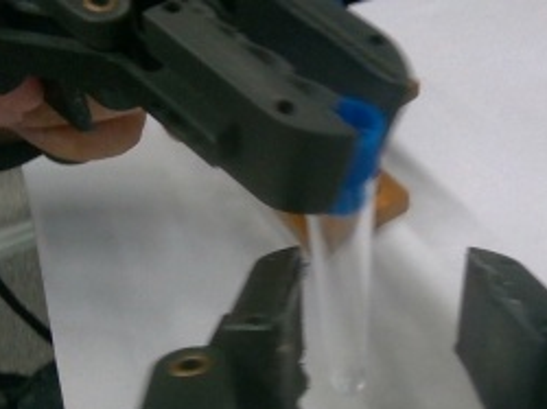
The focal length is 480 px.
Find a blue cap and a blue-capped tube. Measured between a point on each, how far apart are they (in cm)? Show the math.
Blue cap: at (357, 112), depth ~ 8.9 cm
Blue-capped tube: at (338, 228), depth ~ 10.2 cm
Difference across the image ~ 2.1 cm
Depth difference = 10.2 - 8.9 = 1.3 cm
Straight-line distance = sqrt(difference across the image**2 + depth difference**2) = sqrt(2.1**2 + 1.3**2) = 2.5 cm
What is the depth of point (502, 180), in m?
0.301
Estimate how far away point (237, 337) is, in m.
0.074
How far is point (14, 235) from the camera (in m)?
1.220
